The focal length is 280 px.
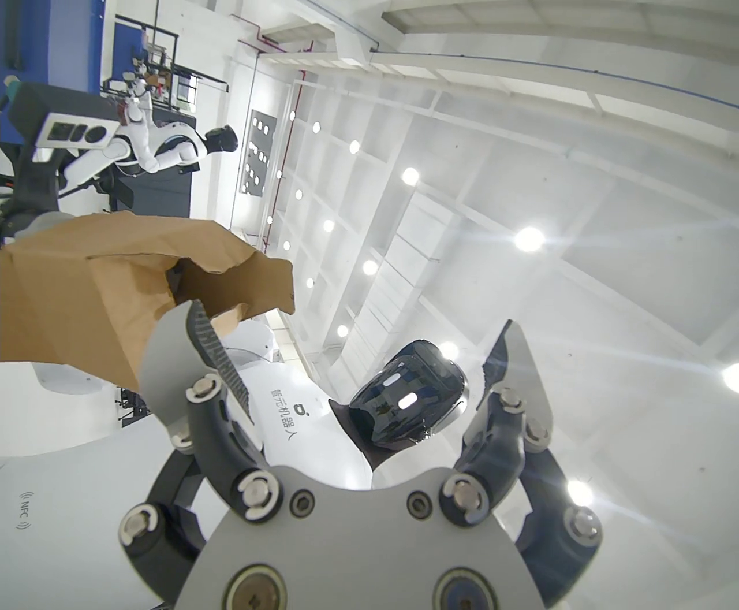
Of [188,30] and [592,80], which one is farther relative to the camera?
[188,30]

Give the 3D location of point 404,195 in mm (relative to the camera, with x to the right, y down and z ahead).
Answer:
(882, -2299, 5412)

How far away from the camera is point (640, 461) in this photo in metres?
2.515

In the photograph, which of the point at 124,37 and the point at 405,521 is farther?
the point at 124,37

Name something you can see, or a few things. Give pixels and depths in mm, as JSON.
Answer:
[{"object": "white ceiling", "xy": [519, 144], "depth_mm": 3731}]

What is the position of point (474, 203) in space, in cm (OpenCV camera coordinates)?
(180.5, -171.2, 428.0)

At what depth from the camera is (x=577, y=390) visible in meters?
3.059

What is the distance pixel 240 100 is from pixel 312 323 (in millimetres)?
5968

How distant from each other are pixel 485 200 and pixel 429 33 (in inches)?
122.16

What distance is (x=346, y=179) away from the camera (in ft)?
19.872

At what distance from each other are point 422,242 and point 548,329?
7.837ft

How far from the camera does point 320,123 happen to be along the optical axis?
6723 millimetres

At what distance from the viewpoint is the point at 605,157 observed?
289.4cm

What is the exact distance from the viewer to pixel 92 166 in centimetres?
178.5

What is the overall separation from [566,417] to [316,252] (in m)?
6.079

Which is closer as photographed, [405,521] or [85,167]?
[405,521]

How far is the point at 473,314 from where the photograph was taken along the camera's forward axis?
4.258 meters

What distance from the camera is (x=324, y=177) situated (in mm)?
6764
